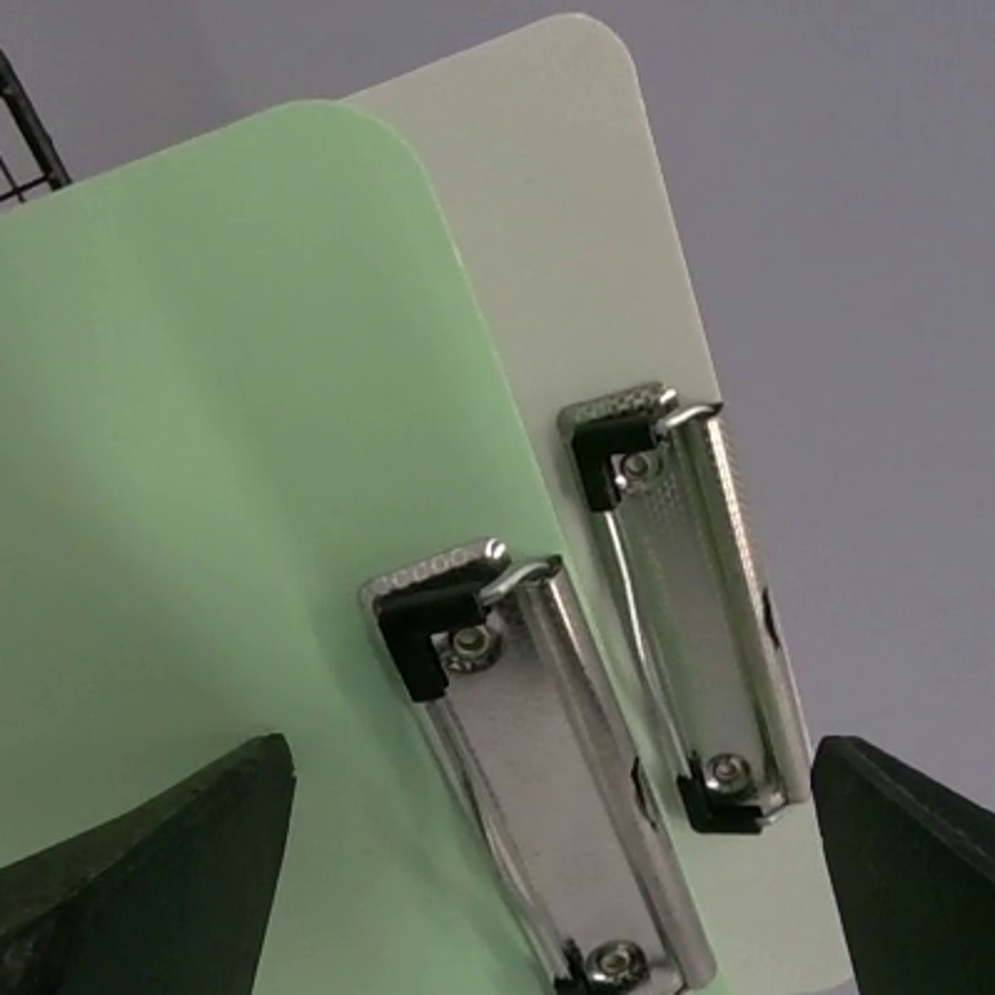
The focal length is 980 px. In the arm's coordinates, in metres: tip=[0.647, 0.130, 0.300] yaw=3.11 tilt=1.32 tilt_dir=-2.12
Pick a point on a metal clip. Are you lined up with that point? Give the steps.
Metal clip: at (539, 786)
Where the gripper would land if lowered straight down: (550, 759)
Error right in the image ≈ 0.001 m
Error up in the image ≈ -0.004 m
Image right, in the arm's axes = (cos(yaw), sin(yaw)) = (cos(3.11), sin(3.11)) = (-1.000, 0.032)
Image up, in the arm's axes = (-sin(yaw), cos(yaw)) = (-0.032, -1.000)
Move = error right × image right + error up × image up = 0.001 × (-1.000, 0.032) + (-0.004) × (-0.032, -1.000) = (-0.001, 0.004) m
Target = tip + move = (0.647, 0.130) + (-0.001, 0.004) = (0.646, 0.134) m
Distance to move = √((-0.001)² + 0.004²) = 0.004 m
Lined up (within 0.02 m)? 0.004 < 0.02, so yes
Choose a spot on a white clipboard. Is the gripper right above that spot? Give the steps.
White clipboard: at (577, 250)
Where the gripper would land if lowered straight down: (550, 759)
Error right in the image ≈ 0.002 m
Error up in the image ≈ 0.082 m
Image right, in the arm's axes = (cos(yaw), sin(yaw)) = (cos(3.11), sin(3.11)) = (-1.000, 0.032)
Image up, in the arm's axes = (-sin(yaw), cos(yaw)) = (-0.032, -1.000)
Move = error right × image right + error up × image up = 0.002 × (-1.000, 0.032) + 0.082 × (-0.032, -1.000) = (-0.005, -0.082) m
Target = tip + move = (0.647, 0.130) + (-0.005, -0.082) = (0.642, 0.048) m
Distance to move = √((-0.005)² + (-0.082)²) = 0.082 m
Lined up (within 0.02 m)? 0.082 ≥ 0.02, so no
